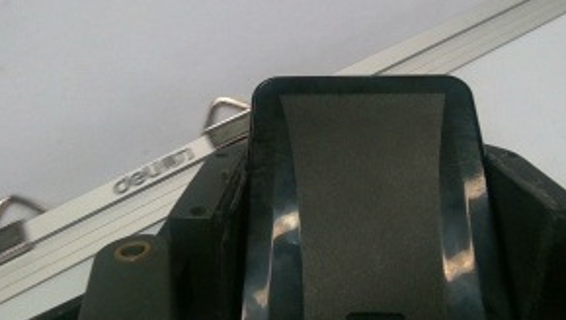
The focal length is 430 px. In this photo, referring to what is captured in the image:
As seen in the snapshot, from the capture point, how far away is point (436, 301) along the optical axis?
6.8cm

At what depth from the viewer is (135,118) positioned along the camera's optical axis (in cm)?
14.3

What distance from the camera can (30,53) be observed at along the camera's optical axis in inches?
6.38

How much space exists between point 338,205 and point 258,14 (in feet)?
0.35

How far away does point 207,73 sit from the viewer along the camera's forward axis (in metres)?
0.15

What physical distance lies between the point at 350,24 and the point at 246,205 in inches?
3.95

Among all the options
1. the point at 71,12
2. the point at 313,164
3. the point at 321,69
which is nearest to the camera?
the point at 313,164

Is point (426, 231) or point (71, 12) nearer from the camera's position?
point (426, 231)

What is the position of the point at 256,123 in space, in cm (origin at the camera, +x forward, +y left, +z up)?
(9.0, 0.5, 0.8)

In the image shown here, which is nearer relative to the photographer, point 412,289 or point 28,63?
point 412,289

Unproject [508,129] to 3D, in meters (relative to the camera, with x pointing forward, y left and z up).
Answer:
(0.126, -0.070, 0.009)

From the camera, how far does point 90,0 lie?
6.82 inches

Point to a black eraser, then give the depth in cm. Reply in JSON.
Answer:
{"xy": [362, 229], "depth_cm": 7.5}

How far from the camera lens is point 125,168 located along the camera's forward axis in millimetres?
134

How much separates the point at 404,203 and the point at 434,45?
84mm

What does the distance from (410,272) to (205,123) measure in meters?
0.09

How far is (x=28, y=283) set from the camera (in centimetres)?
10.7

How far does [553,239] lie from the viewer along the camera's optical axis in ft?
0.20
